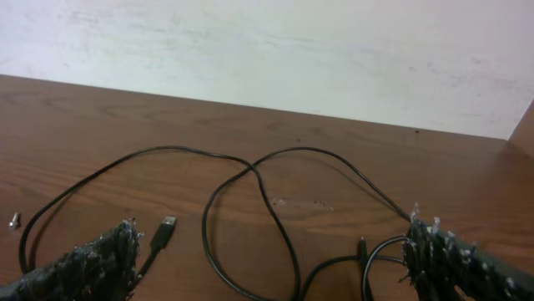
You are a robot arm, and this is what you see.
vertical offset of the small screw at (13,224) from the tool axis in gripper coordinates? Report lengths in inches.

down by 4.5 in

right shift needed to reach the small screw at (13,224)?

no

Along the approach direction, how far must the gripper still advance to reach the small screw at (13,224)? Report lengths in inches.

5.8 in

